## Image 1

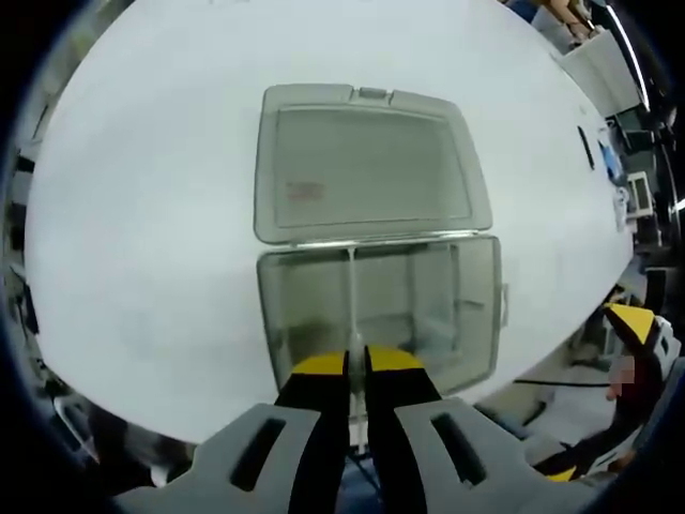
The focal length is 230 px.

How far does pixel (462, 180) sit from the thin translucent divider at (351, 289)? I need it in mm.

126 mm

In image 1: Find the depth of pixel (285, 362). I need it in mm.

155 mm

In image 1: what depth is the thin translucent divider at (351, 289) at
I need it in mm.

167 mm

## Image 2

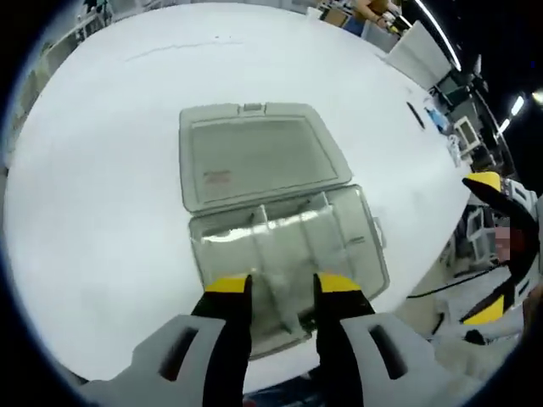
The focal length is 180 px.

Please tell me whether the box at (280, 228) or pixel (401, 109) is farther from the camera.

pixel (401, 109)

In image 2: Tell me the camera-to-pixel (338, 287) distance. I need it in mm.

85 mm

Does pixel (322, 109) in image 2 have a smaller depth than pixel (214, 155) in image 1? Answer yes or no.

no

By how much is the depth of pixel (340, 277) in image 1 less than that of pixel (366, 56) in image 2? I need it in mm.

369 mm

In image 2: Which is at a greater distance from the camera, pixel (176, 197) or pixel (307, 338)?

pixel (176, 197)

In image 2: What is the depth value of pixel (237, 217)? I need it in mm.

150 mm

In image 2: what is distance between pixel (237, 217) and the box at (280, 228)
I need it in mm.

50 mm

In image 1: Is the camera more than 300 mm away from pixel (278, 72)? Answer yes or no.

no

